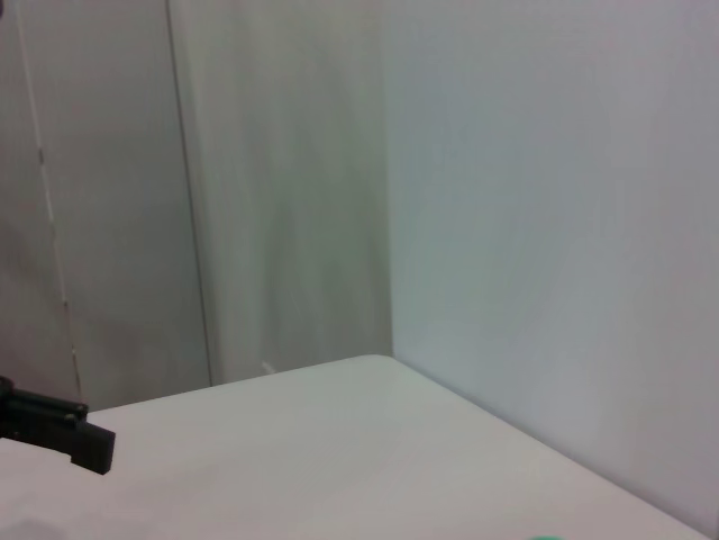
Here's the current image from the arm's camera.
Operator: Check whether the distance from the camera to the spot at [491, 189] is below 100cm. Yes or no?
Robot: yes
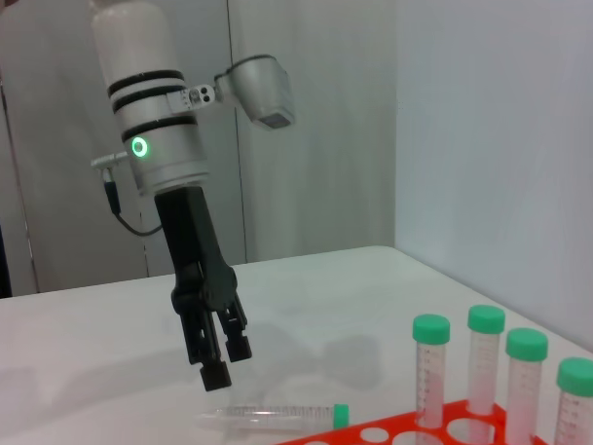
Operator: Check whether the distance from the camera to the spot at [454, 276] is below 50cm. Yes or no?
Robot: no
